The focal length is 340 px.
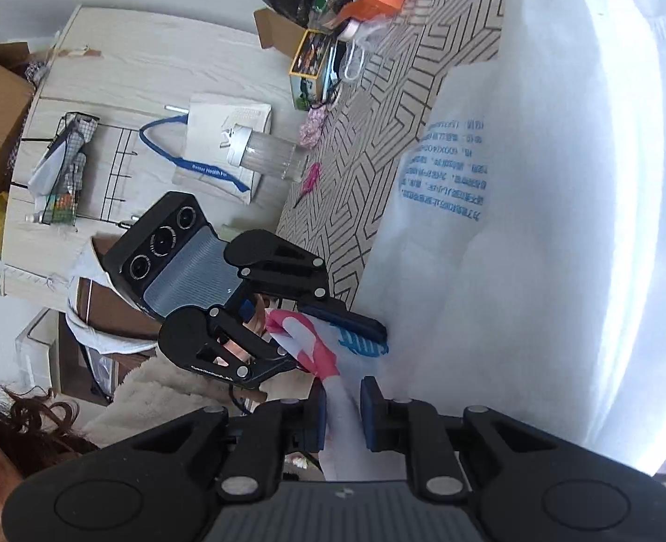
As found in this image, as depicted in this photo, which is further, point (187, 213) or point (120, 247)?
point (187, 213)

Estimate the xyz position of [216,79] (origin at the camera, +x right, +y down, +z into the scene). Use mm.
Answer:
(-389, -649, 998)

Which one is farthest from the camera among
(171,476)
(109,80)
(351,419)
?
(109,80)

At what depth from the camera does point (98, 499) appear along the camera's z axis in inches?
1.57

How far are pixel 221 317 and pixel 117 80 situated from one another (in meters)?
1.147

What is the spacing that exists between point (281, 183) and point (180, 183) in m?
0.327

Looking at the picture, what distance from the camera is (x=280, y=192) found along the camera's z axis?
3.516 ft

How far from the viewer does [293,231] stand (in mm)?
612

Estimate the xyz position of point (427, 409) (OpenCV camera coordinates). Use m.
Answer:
(0.026, 0.038, 0.089)

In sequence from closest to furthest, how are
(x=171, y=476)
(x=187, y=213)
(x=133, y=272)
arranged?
1. (x=171, y=476)
2. (x=133, y=272)
3. (x=187, y=213)

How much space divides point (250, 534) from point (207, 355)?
17.6cm

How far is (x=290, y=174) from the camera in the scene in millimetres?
687

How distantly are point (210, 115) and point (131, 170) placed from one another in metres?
0.303

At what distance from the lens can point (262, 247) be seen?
268 millimetres

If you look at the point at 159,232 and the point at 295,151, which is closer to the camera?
the point at 159,232

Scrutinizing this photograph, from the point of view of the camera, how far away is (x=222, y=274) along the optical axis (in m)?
0.244

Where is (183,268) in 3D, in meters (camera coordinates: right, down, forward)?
(-0.109, -0.003, 0.240)

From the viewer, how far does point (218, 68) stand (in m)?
0.991

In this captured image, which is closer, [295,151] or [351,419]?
[351,419]

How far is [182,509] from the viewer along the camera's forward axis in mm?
42

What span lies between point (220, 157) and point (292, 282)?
0.889m

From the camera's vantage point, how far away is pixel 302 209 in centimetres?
61.7

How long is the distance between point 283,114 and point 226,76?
256mm
